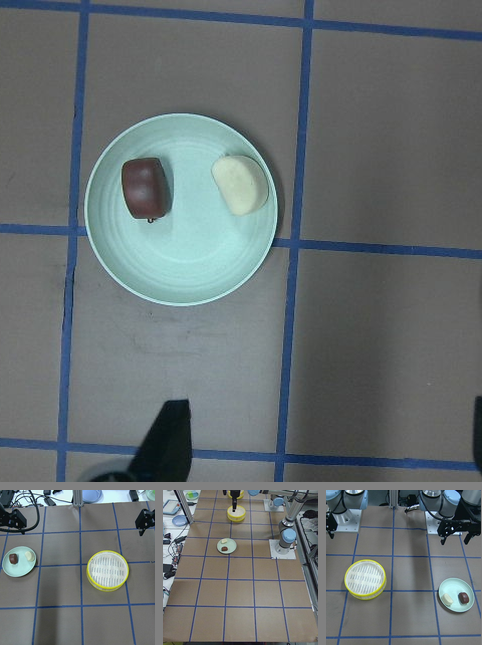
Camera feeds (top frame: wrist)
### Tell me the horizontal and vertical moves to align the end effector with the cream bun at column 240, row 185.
65 mm left / 82 mm up

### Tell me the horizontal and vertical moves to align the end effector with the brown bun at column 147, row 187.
159 mm left / 80 mm up

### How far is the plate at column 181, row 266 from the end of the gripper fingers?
~375 mm

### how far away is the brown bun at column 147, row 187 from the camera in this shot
~466 mm

